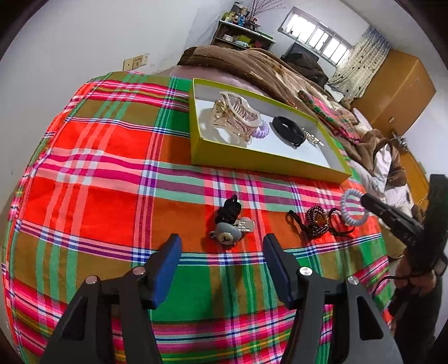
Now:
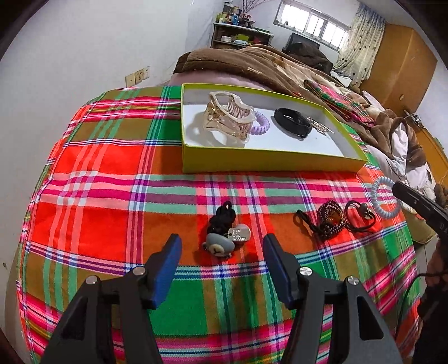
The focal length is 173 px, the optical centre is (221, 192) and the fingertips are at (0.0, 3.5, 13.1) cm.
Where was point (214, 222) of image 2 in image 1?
[222, 213]
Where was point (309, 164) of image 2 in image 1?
[300, 170]
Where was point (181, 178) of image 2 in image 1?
[189, 169]
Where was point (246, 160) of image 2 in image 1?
[249, 160]
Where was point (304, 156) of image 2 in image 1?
[297, 163]
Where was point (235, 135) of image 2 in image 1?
[240, 135]
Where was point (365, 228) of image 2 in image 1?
[345, 233]
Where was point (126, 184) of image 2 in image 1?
[134, 168]
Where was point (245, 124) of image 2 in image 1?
[251, 127]
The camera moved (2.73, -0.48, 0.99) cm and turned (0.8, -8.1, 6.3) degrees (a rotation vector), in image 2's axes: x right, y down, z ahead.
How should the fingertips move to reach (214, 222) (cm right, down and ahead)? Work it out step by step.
Same point in image 1: (222, 213)
Lens distortion: small
Corrected for the turn = (222, 213) rotated by (-0.8, 8.1, -6.3) degrees = (249, 214)
Disparity in x = 249 − 214 = 35 px
Pixels from centre = 249 − 221 = 28 px
Depth = (focal length × move right − pixels from centre × move ahead) ÷ disparity = (173 × 2.73 − 28 × 0.99) ÷ 35 = (472.29 − 27.72) ÷ 35 = 444.57 ÷ 35 = 12.7 cm
Right of the camera = (x − centre x) × depth ÷ focal length = (214 − 221) × 12.7 ÷ 173 = -0.5 cm
Down from the camera = (y − centre y) × depth ÷ focal length = (222 − 192) × 12.7 ÷ 173 = 2.2 cm
From the fingertips = (right, down, depth) − fingertips = (-0.5, 2.2, 12.7) − (0.0, 3.5, 13.1) = (-0.5, -1.3, -0.4) cm
Is that point where the fingertips would close? maybe
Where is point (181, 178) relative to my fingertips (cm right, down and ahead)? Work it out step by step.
Same point in image 1: (189, 169)
Lens distortion: small
Corrected for the turn = (189, 169) rotated by (-0.8, 8.1, -6.3) degrees = (212, 174)
Disparity in x = 212 − 181 = 31 px
Pixels from centre = 212 − 221 = -9 px
Depth = (focal length × move right − pixels from centre × move ahead) ÷ disparity = (173 × 2.73 − (-9) × 0.99) ÷ 31 = (472.29 − (-8.91)) ÷ 31 = 481.2 ÷ 31 = 15.5 cm
Right of the camera = (x − centre x) × depth ÷ focal length = (181 − 221) × 15.5 ÷ 173 = -3.6 cm
Down from the camera = (y − centre y) × depth ÷ focal length = (178 − 192) × 15.5 ÷ 173 = -1.3 cm
From the fingertips = (right, down, depth) − fingertips = (-3.6, -1.3, 15.5) − (0.0, 3.5, 13.1) = (-3.6, -4.8, 2.4) cm
Is that point where the fingertips would close? no
